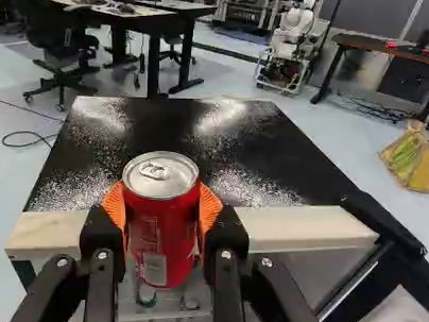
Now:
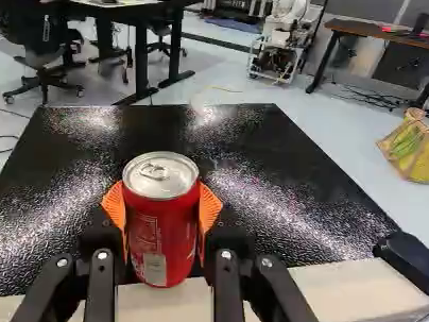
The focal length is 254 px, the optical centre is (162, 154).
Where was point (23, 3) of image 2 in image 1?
[48, 11]
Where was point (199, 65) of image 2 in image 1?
[208, 73]
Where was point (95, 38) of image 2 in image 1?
[109, 45]
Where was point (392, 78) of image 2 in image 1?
[396, 91]
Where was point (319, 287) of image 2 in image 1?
[291, 220]
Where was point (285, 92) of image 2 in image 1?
[291, 102]
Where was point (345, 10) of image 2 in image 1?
[351, 25]
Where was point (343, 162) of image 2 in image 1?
[344, 169]
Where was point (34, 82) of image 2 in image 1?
[52, 84]
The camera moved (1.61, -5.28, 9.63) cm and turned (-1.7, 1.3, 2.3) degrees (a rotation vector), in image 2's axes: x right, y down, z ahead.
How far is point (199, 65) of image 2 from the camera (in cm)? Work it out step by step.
Same point in image 1: (208, 73)
Lens distortion: small
Corrected for the turn = (208, 73) rotated by (1.7, -1.3, -2.3) degrees = (199, 63)
Shift in y = 63 - 65 = -2 px, too small to triangulate
Depth by eye ~ 315.5 cm
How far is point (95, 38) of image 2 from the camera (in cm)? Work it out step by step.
Same point in image 1: (109, 45)
Lens distortion: small
Corrected for the turn = (109, 45) rotated by (1.7, -1.3, -2.3) degrees = (98, 38)
Shift in x = 98 - 95 = 3 px, too small to triangulate
Depth by eye ~ 379.8 cm
